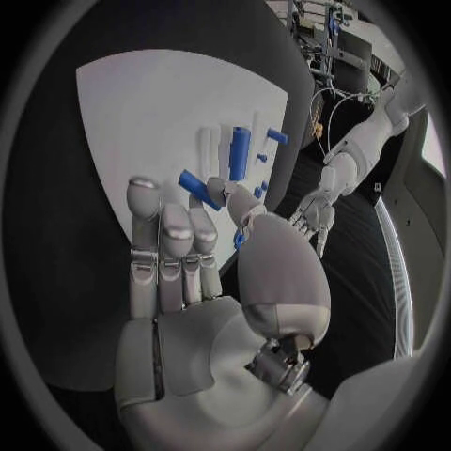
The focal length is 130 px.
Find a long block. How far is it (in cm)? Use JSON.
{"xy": [240, 153], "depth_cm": 16.2}
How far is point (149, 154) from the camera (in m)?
0.104
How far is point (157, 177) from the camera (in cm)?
12.1
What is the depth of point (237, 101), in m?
0.144
